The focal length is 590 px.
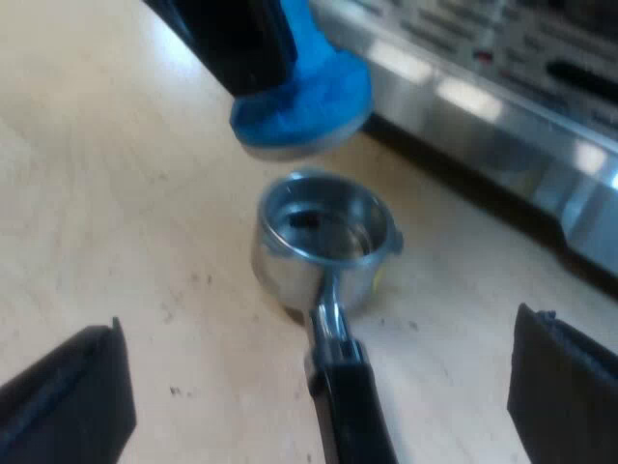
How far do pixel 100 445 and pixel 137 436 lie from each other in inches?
5.86

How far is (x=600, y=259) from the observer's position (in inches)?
10.20

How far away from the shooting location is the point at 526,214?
294 mm

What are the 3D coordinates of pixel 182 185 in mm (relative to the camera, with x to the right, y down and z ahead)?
(-73, -31, 323)

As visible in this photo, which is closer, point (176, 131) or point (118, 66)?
point (176, 131)

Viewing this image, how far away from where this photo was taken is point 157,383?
0.247 meters

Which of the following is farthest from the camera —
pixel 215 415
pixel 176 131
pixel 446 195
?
pixel 176 131

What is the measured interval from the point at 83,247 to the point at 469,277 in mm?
190

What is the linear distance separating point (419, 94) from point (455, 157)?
0.036m

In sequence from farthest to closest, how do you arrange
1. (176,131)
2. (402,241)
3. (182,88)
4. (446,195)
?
(182,88)
(176,131)
(446,195)
(402,241)

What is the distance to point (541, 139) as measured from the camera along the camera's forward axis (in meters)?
0.262

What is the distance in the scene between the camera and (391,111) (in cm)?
31.0

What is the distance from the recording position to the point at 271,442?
0.755ft

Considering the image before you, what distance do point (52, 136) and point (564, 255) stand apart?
0.957 ft

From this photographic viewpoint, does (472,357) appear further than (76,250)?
No

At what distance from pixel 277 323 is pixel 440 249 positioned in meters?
0.089

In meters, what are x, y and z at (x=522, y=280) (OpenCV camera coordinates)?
(0.096, 0.018, 0.276)

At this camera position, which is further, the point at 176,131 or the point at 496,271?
the point at 176,131

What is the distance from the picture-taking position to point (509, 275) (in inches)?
10.97

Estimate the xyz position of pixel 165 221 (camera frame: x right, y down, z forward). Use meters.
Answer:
(-0.079, -0.011, 0.306)

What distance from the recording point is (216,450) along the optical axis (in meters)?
0.229

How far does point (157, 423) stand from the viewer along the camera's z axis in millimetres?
236

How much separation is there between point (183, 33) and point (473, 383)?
0.567 ft
